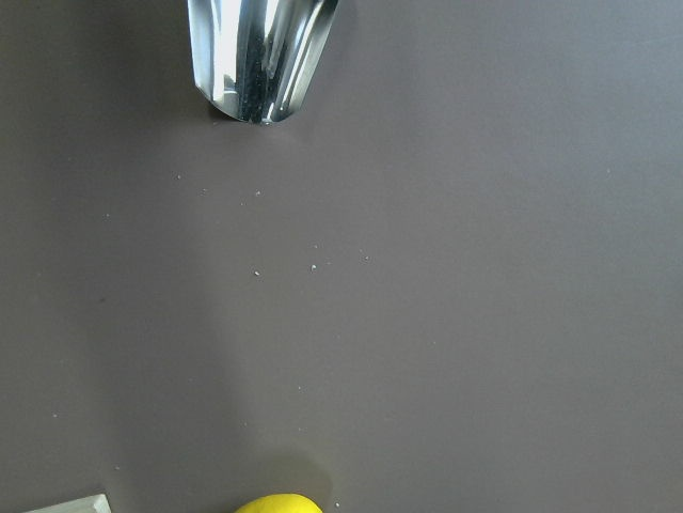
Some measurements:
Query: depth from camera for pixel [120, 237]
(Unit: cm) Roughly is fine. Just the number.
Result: 34
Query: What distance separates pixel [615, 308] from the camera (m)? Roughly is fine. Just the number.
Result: 0.37
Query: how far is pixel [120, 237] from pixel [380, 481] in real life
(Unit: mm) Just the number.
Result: 257
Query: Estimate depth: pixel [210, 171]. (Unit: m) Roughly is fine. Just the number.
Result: 0.34
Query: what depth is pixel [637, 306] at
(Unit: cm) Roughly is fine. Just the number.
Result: 37
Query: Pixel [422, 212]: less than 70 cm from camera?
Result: yes
